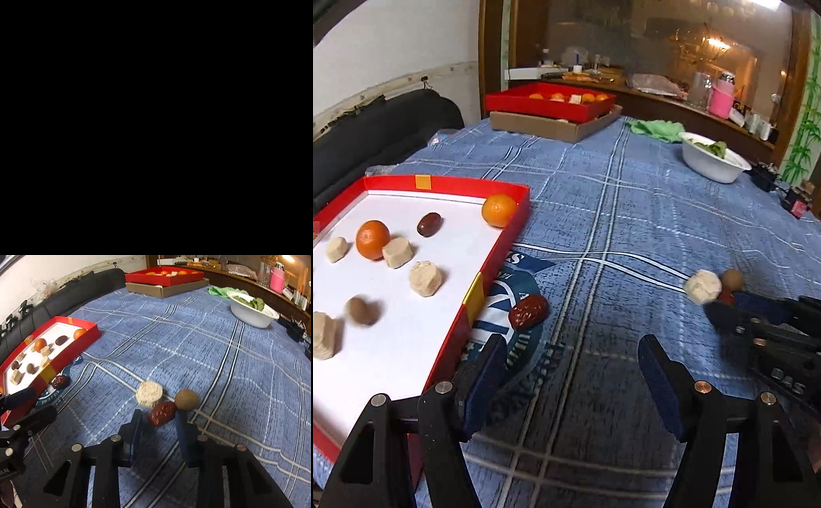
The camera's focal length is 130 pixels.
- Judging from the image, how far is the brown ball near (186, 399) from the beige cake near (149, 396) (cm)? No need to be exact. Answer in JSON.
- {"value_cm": 4}
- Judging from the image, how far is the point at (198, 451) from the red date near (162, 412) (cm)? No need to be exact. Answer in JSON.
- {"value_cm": 6}
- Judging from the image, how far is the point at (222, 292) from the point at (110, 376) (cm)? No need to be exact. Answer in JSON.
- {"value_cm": 48}
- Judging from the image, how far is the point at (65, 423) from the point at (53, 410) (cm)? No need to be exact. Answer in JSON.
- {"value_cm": 4}
